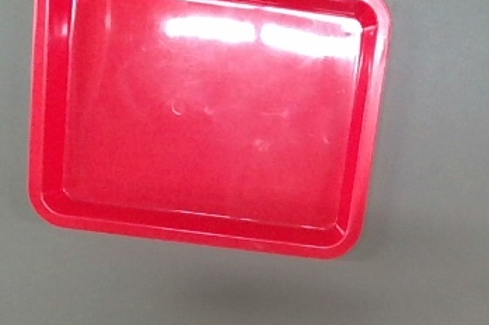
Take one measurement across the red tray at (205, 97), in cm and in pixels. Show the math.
Actual size ≈ 32.9 cm
Opposite edges: (32, 83), (377, 126)
Size in pixels = √((377 - 32)² + (126 - 83)²) = 348 px
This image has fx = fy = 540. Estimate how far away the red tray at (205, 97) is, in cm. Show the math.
Distance = focal length × actual size / size in pixels = 540 × 32.9 / 348 = 51.1 cm
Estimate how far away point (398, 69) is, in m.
0.542
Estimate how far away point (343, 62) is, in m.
0.540
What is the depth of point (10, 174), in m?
0.559
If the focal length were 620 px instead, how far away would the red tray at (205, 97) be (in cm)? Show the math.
Distance = focal length × actual size / size in pixels = 620 × 32.9 / 348 = 58.6 cm
